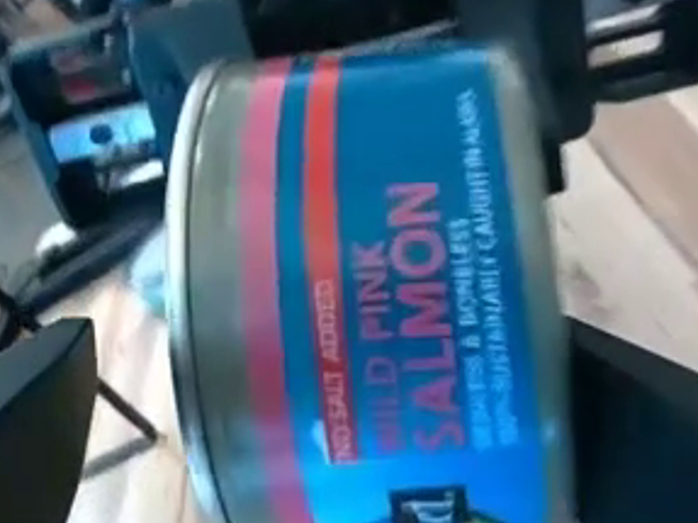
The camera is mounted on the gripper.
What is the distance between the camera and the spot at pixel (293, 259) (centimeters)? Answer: 9 centimetres
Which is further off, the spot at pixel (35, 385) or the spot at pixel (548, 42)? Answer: The spot at pixel (548, 42)
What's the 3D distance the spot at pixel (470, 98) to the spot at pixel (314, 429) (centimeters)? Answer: 4 centimetres
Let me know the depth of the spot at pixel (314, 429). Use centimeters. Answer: 9 centimetres
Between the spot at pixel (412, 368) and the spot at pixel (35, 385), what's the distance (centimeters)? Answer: 4 centimetres
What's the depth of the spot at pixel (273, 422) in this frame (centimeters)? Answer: 9 centimetres
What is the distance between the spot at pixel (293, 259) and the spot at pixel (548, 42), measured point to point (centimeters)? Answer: 12 centimetres
